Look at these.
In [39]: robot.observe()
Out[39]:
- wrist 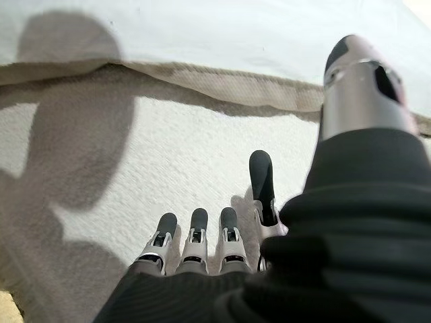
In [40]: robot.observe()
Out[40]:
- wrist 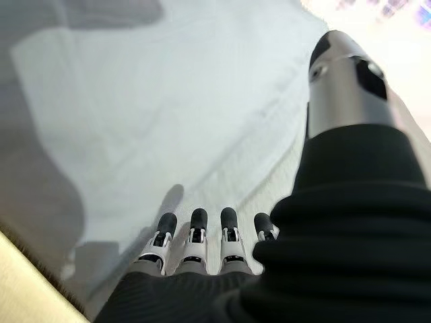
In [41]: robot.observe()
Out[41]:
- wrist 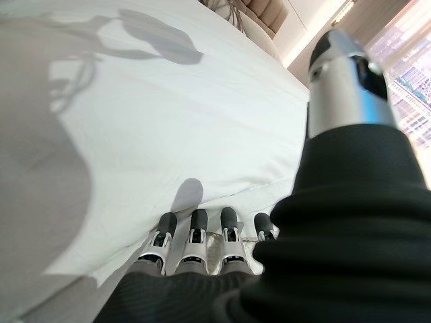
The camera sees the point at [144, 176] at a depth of 15.8 centimeters.
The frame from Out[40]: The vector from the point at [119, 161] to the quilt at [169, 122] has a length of 6.4 centimeters.
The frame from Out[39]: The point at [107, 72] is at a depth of 22.4 centimeters.
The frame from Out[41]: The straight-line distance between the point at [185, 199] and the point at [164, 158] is 3.9 centimeters.
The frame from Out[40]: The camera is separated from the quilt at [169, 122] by 22.1 centimeters.
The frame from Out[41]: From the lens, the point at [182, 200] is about 16.1 centimeters away.
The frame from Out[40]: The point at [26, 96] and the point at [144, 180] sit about 12.9 centimeters from each other.
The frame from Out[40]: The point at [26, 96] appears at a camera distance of 19.0 centimeters.
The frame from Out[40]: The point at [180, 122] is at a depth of 22.4 centimeters.
